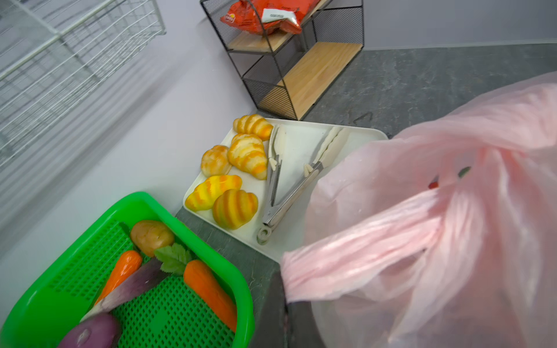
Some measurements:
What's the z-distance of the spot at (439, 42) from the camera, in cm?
46 centimeters
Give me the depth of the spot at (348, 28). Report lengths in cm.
53 centimeters
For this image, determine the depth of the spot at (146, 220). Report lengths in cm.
38 centimeters
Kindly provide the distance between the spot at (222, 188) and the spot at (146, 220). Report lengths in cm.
16 centimeters
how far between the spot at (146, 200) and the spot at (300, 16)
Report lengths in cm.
41 centimeters
